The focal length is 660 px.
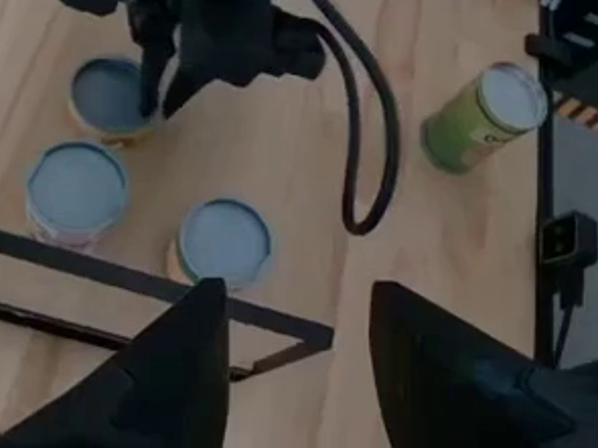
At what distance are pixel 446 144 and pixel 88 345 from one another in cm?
36.7

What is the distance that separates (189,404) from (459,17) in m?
0.736

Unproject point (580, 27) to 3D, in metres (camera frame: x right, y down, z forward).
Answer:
(0.398, -0.281, 0.953)

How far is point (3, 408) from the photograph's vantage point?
17.31 inches

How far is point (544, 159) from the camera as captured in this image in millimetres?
707

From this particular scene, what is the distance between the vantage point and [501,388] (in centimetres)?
7.1

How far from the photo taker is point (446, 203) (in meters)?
0.641

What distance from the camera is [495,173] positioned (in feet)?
2.221

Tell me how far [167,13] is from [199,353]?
14.58 inches

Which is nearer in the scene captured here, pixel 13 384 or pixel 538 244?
pixel 13 384

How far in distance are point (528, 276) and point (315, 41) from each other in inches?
13.61

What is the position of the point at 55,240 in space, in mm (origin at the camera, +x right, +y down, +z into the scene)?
(-158, 10, 416)

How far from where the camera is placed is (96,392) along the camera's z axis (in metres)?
0.066

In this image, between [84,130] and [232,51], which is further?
[84,130]

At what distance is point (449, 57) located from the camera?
27.84 inches

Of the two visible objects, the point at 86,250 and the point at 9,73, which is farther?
the point at 9,73

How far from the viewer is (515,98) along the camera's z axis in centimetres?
57.8

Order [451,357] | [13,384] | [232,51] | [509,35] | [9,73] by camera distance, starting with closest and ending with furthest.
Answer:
[451,357]
[232,51]
[13,384]
[9,73]
[509,35]

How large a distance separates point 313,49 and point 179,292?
0.647 ft

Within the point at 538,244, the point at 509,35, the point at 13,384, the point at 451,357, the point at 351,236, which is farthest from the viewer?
the point at 509,35

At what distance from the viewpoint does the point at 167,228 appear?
20.61 inches

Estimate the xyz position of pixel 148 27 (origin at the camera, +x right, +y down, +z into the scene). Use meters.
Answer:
(-0.097, -0.127, 0.413)

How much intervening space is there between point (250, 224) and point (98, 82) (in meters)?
0.158
